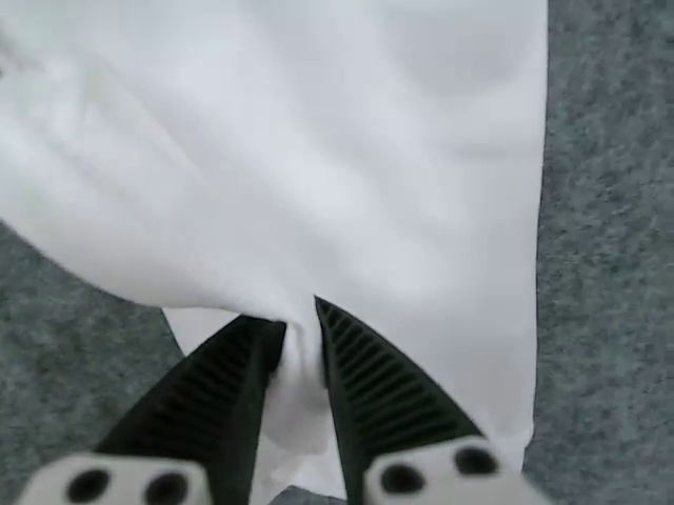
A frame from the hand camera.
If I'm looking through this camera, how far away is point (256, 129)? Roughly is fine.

Around 13 cm.

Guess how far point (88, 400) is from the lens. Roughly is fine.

I'd say 17 cm.

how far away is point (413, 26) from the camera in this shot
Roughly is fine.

Looks like 13 cm.

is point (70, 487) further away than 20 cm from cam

No

